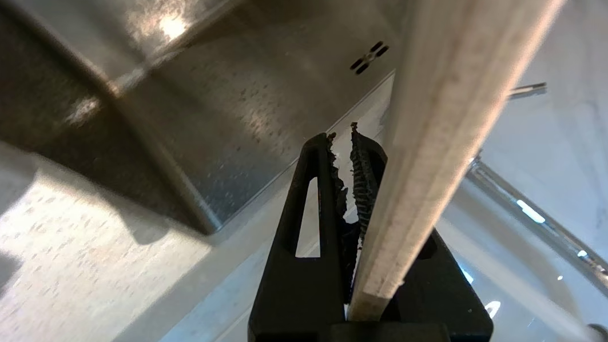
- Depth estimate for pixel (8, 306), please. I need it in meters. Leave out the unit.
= 0.190
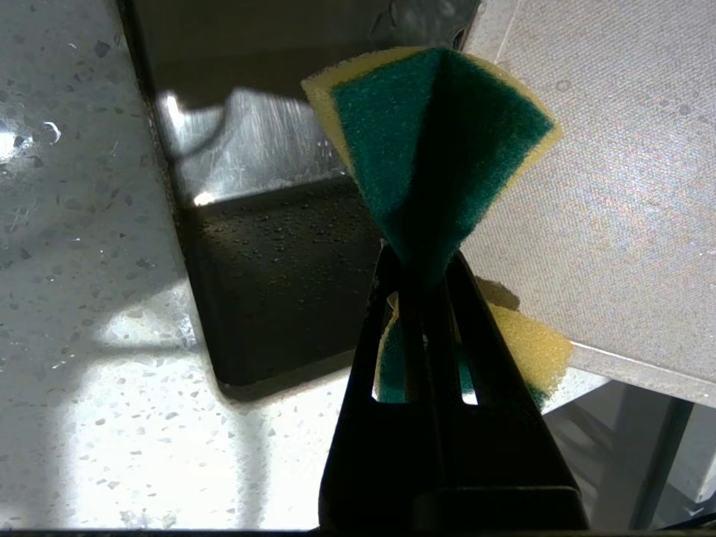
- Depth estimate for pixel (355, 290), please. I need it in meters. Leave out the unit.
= 0.292
